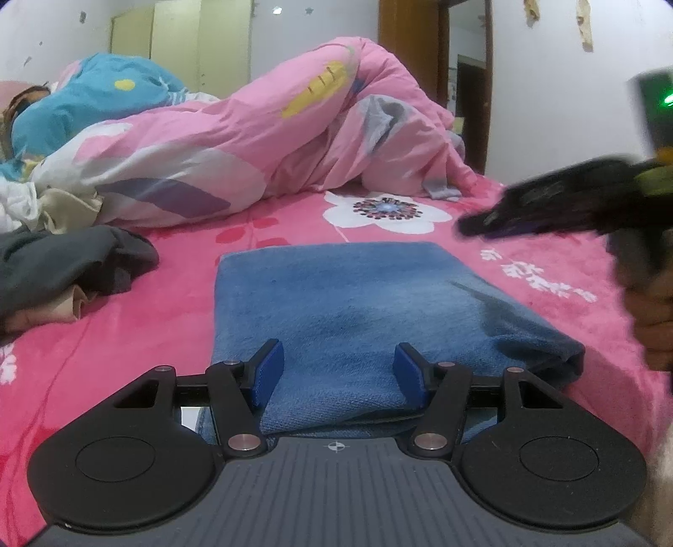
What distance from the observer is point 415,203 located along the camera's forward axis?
60.9cm

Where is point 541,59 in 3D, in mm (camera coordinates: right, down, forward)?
(1109, -1215, 1157)

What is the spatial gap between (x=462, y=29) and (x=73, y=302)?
3157mm

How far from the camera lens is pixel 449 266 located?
10.47 inches

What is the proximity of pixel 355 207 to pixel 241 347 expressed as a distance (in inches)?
17.80

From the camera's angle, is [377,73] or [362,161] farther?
[377,73]

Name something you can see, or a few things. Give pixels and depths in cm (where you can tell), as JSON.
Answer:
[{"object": "bulky pink quilt", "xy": [261, 139], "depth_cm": 46.1}, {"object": "blue cover", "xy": [84, 105]}, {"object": "folded blue denim garment", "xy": [337, 290], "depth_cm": 21.3}, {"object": "pink flowered bedspread", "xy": [168, 337], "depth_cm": 23.8}]

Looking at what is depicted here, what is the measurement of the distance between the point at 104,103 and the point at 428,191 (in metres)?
0.766

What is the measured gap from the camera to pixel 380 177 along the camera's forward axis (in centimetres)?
64.0

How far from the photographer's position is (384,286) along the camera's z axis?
8.80 inches

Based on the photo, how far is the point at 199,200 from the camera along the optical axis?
1.495 feet

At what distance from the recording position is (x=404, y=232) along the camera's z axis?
47.2cm

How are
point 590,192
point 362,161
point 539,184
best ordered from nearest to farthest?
1. point 590,192
2. point 539,184
3. point 362,161

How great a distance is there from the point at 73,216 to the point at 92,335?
33.4 centimetres

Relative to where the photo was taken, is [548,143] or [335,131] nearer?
[335,131]

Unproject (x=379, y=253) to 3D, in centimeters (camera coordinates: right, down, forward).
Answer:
(3.6, -2.4, 28.0)

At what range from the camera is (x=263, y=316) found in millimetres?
186

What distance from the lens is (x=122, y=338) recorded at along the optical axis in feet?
0.749
